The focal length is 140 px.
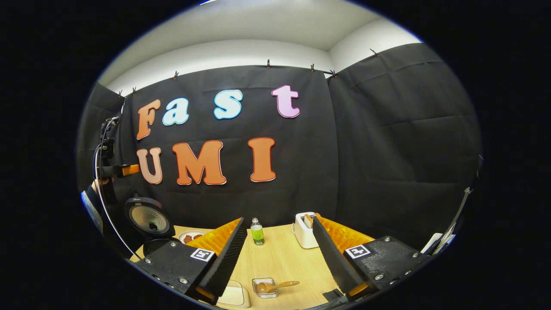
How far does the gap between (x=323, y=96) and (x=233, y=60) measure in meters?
0.851

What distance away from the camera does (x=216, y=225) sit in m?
0.836

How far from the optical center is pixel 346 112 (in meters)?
0.871

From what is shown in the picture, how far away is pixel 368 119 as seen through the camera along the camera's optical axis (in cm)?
70.2

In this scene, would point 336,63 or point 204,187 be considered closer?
point 204,187

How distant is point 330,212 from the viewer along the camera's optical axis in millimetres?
967

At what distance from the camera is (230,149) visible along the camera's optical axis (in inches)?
32.99

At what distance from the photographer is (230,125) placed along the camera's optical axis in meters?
0.832

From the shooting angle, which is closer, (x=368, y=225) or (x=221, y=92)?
(x=368, y=225)

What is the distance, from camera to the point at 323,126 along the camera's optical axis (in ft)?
3.101

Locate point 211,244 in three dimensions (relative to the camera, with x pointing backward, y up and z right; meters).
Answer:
(-0.081, -0.081, -0.054)

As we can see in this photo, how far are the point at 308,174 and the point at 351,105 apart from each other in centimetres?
66.2

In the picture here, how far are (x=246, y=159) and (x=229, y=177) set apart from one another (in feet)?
0.576

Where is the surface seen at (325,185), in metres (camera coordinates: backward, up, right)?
(-0.955, -0.230, 0.366)

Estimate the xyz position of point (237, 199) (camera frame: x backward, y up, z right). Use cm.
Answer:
(-86.4, -32.2, -26.7)

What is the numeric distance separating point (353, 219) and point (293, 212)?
458mm

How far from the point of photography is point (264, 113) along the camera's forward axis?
872 mm

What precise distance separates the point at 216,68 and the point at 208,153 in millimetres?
789

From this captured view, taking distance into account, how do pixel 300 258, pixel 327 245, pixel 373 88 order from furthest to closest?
pixel 373 88
pixel 300 258
pixel 327 245

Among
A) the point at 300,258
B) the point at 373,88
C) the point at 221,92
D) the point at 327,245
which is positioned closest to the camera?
the point at 327,245

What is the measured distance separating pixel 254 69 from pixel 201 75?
433 mm

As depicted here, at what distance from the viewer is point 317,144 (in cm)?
94.1

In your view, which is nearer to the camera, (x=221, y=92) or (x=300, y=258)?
(x=300, y=258)
